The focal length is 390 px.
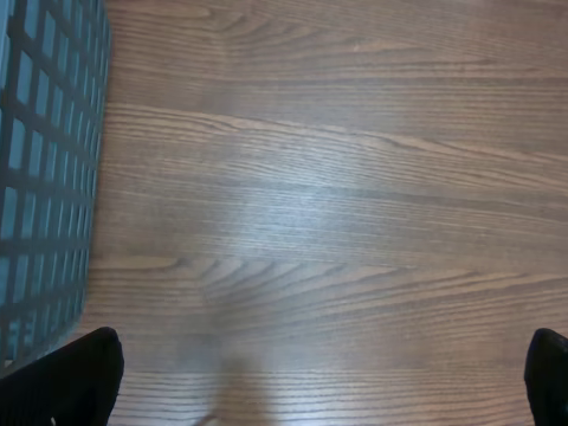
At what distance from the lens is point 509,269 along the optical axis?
0.48 m

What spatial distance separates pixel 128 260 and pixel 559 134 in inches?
22.61

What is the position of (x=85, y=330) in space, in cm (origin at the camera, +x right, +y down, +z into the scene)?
(-20.2, 12.1, 41.0)

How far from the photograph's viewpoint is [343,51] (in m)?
0.47

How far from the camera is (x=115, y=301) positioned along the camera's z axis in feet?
1.36

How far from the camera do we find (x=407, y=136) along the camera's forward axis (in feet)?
1.54

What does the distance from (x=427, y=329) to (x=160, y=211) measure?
343mm

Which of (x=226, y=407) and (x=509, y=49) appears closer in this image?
(x=226, y=407)

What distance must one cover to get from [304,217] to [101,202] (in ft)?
0.71

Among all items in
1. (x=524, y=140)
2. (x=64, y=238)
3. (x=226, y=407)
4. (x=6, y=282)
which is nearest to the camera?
(x=6, y=282)

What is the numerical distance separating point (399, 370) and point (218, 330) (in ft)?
0.72

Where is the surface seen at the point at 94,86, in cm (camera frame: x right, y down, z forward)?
(-17.1, -11.4, 36.2)

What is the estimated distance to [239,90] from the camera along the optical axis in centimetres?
44.7

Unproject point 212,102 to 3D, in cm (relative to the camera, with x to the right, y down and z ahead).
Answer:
(-8.0, -12.5, 44.2)

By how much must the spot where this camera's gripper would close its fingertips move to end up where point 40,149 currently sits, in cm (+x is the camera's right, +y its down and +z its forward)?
(-15.4, -7.2, 14.9)

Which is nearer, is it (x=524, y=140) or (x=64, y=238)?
(x=64, y=238)

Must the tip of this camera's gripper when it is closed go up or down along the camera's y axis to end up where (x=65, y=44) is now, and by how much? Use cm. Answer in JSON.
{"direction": "up", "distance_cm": 14.9}

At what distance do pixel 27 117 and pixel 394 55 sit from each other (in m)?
0.41

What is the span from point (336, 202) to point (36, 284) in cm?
30.0

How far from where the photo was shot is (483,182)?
47.9 centimetres

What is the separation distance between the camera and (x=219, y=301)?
0.43 metres

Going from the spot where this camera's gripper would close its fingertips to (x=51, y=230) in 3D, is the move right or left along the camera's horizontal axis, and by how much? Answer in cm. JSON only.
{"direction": "left", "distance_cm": 16.5}

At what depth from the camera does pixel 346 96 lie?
0.46 meters

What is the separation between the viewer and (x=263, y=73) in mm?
452

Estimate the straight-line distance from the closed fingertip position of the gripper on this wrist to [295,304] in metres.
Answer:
0.35

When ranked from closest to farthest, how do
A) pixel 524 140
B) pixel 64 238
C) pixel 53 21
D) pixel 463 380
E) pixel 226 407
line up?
pixel 53 21 → pixel 64 238 → pixel 226 407 → pixel 463 380 → pixel 524 140

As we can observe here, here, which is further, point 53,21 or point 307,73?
point 307,73
